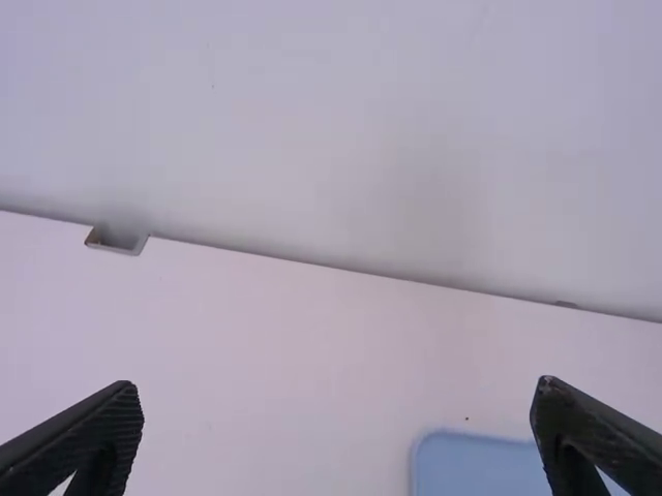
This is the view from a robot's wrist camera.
> depth of the spot at pixel <604, 282> relative to the spot at pixel <317, 448>, how much more
Use inches.
5.6
> From where the camera stands, is the spot at pixel <382, 167> or the spot at pixel <477, 59> closer?
spot at pixel <477, 59>
> Quick one: depth of the spot at pixel <261, 372>? Use inches.
15.9
